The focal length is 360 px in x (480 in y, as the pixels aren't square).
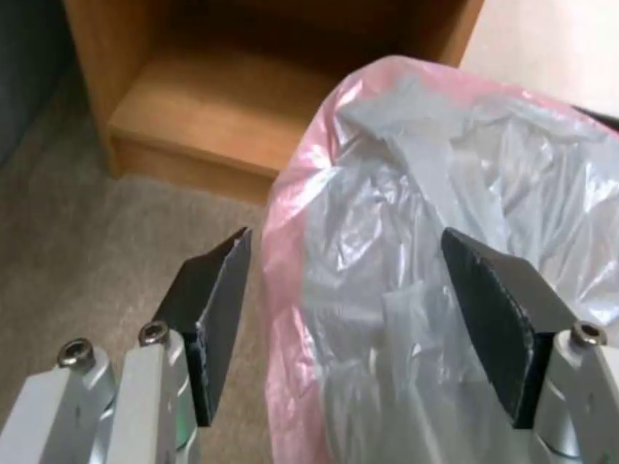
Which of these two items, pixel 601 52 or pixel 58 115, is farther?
pixel 601 52

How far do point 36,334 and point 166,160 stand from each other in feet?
0.667

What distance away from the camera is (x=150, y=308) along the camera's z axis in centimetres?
40.1

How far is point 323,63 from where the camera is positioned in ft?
1.860

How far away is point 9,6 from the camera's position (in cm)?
42.2

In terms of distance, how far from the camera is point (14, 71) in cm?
44.6

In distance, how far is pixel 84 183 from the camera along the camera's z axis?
1.530 ft

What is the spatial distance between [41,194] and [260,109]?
289mm

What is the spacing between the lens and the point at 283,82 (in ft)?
1.724

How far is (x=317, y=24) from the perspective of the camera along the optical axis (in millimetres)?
622

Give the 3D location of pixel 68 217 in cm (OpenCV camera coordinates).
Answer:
(-29.9, -1.4, 44.1)

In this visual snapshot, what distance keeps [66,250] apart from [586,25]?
2.738ft

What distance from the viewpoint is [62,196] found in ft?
1.482

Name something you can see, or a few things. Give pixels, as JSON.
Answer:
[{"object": "garbage bag", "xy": [431, 223]}]

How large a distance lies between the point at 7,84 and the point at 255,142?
0.307 m

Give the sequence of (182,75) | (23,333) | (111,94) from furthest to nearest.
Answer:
(182,75)
(111,94)
(23,333)

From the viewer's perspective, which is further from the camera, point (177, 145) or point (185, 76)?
point (185, 76)

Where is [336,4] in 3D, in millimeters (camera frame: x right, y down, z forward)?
(46, -287, 602)
